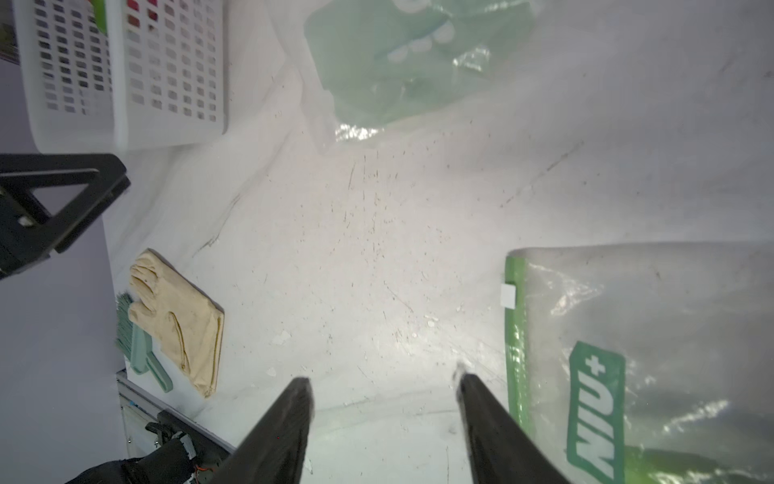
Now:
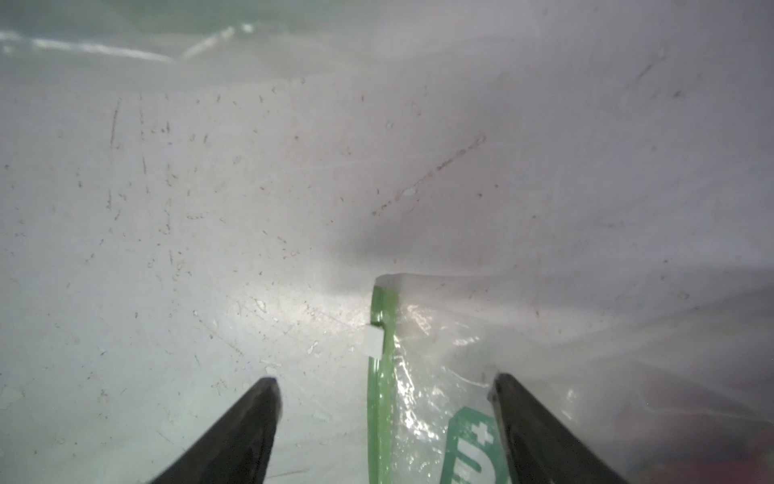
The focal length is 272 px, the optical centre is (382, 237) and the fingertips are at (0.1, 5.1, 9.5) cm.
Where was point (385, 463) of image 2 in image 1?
[522, 390]
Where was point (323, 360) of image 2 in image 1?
[468, 316]
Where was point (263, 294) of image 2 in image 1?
[427, 268]
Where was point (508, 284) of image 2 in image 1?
[622, 249]
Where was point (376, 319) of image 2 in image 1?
[509, 279]
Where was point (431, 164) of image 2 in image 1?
[541, 167]
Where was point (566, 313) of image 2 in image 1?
[691, 273]
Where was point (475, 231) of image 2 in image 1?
[584, 209]
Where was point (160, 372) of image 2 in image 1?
[362, 323]
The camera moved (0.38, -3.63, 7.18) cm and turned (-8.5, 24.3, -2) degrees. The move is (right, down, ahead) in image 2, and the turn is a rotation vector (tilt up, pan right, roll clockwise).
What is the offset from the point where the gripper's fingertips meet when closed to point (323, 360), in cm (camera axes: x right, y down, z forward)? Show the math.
Same point in image 1: (468, 316)
Lens distortion: small
Without the rotation = (468, 316) rotated by (8.5, -24.3, 2) degrees = (347, 272)
Parallax in y = 272 − 360 = -88 px
Pixels from centre = 272 − 237 = 35 px
Depth = (focal length × move down − pixels from centre × move ahead) / parallax = (272 × (-3.63) − 35 × 7.18) / (-88) = (-987.36 − 251.3) / (-88) = -1238.66 / (-88) = 14.1 cm
Right of the camera ≈ -3.1 cm
Down from the camera ≈ 6.0 cm
From the fingertips = (right, down, depth) − fingertips = (-3.1, 6.0, 14.1) − (0.1, 5.1, 9.5) = (-3.2, 0.9, 4.6) cm
Between the fingers? no
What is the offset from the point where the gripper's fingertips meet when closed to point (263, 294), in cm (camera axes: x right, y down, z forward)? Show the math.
Same point in image 1: (427, 268)
Lens distortion: small
Without the rotation = (427, 268) rotated by (8.5, -24.3, 2) degrees = (309, 227)
Parallax in y = 227 − 294 = -67 px
Pixels from centre = 227 − 237 = -10 px
Depth = (focal length × move down − pixels from centre × move ahead) / parallax = (272 × (-3.63) − (-10) × 7.18) / (-67) = (-987.36 − (-71.8)) / (-67) = -915.56 / (-67) = 13.7 cm
Right of the camera ≈ -6.0 cm
Down from the camera ≈ 2.7 cm
From the fingertips = (right, down, depth) − fingertips = (-6.0, 2.7, 13.7) − (0.1, 5.1, 9.5) = (-6.1, -2.4, 4.2) cm
Between the fingers? no
